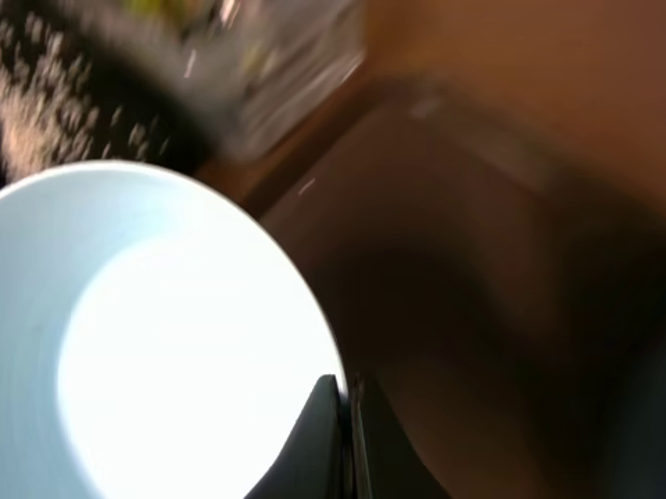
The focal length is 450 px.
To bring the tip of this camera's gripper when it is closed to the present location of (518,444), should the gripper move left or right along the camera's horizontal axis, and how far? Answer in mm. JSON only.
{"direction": "right", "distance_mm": 87}

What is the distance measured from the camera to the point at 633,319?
226 millimetres

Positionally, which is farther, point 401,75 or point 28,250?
point 401,75

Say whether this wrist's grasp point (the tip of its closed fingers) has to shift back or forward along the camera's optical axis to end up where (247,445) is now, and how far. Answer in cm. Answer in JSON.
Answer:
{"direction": "forward", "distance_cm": 3.3}

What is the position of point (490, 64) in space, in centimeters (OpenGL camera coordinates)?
(10.3, 12.2, -29.4)

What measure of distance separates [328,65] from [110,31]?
0.180m

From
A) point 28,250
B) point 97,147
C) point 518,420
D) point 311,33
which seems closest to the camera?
point 28,250

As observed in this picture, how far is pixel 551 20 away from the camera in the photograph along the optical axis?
30.4 centimetres

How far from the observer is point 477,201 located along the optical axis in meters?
0.256

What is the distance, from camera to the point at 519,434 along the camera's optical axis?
0.693 ft

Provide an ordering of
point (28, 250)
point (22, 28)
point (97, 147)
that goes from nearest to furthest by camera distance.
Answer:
point (28, 250) < point (97, 147) < point (22, 28)

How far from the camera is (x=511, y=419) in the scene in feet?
0.702

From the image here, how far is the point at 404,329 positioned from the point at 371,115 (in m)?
0.136

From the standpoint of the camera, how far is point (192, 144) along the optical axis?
11.23 inches

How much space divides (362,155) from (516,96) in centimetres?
10.7

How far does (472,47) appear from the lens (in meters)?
0.299

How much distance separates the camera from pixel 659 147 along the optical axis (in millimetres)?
263

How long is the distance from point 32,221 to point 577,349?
0.233 meters

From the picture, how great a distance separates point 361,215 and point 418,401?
4.12 inches

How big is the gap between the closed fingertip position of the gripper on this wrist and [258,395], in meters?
0.039

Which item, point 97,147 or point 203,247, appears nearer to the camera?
point 203,247

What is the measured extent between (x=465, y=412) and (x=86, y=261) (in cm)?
17.8

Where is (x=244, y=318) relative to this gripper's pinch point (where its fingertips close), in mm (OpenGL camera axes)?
(-25, 15, -32)

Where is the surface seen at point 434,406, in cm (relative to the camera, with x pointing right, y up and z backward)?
(5.0, -7.7, -21.9)

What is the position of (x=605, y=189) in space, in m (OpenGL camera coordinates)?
(0.155, 0.034, -0.254)

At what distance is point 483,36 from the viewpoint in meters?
0.302

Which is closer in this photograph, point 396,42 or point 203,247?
point 203,247
